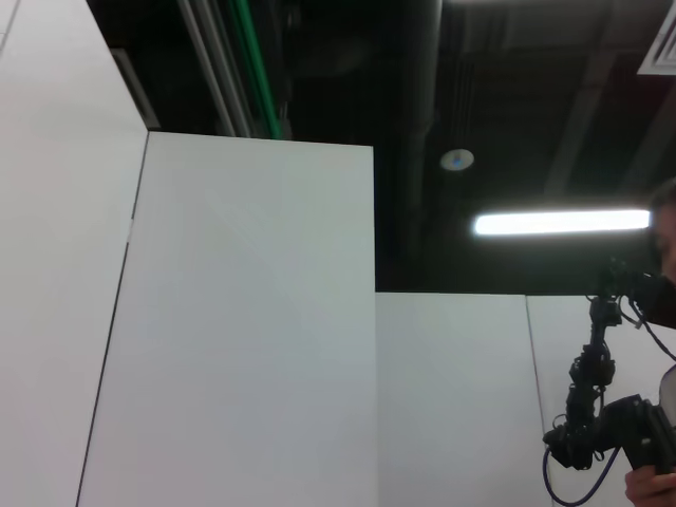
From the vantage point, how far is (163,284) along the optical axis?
0.882 metres

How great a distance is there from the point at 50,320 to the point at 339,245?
1.321 ft

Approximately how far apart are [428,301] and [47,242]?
3.593 ft

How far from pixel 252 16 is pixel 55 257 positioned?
4.372 feet

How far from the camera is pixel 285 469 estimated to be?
79.6cm

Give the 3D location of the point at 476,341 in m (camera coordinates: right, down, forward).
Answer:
(0.357, 0.210, 1.581)

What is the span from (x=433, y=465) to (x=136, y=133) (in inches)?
37.27

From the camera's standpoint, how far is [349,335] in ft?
2.874

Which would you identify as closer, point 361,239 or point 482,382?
point 361,239

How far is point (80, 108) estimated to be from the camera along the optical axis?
30.27 inches

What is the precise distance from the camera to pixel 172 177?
3.140 feet

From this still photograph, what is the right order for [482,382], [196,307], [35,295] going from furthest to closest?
[482,382] > [196,307] > [35,295]

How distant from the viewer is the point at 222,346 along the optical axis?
85.3cm

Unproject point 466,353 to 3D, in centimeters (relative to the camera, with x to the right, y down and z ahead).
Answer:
(32.8, 23.5, 156.2)

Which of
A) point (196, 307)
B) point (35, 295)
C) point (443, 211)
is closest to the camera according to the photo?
point (35, 295)

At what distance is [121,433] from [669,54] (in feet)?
8.941

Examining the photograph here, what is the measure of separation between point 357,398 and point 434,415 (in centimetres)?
69.1

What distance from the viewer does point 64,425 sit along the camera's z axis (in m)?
0.727

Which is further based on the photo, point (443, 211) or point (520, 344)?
point (443, 211)

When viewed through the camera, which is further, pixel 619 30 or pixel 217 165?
pixel 619 30

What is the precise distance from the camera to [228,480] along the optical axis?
30.93 inches

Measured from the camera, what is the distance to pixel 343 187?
981mm

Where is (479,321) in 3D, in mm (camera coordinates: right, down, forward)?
(370, 164, 1614)
